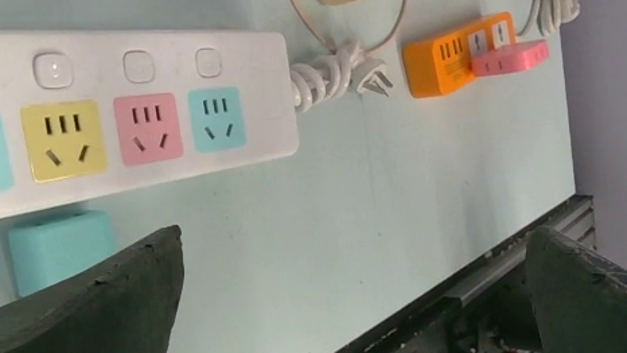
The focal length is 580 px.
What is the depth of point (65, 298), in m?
0.095
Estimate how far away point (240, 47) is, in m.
0.335
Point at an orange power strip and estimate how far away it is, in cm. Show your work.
Pixel: (437, 57)
Endpoints: (453, 31), (471, 81)
Apparent size = √((471 - 453)² + (81 - 31)²) = 53 px
Actual size ≈ 4.9 cm
Depth = focal length · actual size / apparent size = 580 · 4.9 / 53 = 53.6 cm
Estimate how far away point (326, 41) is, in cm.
43.4
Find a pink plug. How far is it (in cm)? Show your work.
Pixel: (517, 57)
Endpoints: (471, 65), (548, 52)
Apparent size = √((548 - 471)² + (65 - 52)²) = 78 px
Actual size ≈ 7.3 cm
Depth = focal length · actual size / apparent size = 580 · 7.3 / 78 = 54.3 cm
